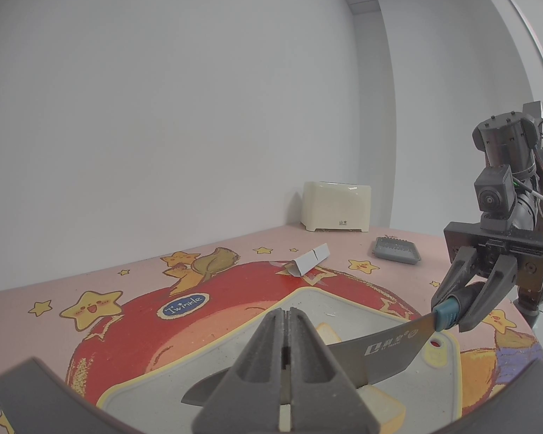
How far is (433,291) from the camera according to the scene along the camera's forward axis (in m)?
0.204

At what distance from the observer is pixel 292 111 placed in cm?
59.3

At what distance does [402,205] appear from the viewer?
122.0 centimetres

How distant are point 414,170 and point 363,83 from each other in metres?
0.832

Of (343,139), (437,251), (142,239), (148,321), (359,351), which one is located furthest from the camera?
(343,139)

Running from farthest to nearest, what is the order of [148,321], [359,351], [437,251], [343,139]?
[343,139] → [437,251] → [148,321] → [359,351]

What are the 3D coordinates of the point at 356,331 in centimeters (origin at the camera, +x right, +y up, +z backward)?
(8.2, -11.3, -15.1)

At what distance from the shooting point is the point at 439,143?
0.970 metres

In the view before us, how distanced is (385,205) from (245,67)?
138.3 cm

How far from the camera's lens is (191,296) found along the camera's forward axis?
8.20 inches

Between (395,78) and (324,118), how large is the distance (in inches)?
37.81

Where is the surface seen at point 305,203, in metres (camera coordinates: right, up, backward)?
(0.112, 0.045, -0.595)

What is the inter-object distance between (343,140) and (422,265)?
0.940 metres

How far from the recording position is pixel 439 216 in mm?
1068

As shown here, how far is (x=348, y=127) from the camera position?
108.3 centimetres

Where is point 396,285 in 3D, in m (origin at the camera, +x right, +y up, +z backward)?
(0.189, -0.104, -0.233)

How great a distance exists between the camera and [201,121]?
351 mm

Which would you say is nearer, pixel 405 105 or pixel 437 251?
pixel 437 251

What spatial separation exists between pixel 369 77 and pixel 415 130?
56.8 cm

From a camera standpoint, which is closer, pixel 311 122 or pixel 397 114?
pixel 311 122

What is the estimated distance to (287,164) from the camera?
24.00 inches

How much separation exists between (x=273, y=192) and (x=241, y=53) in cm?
41.0

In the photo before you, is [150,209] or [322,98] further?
[322,98]
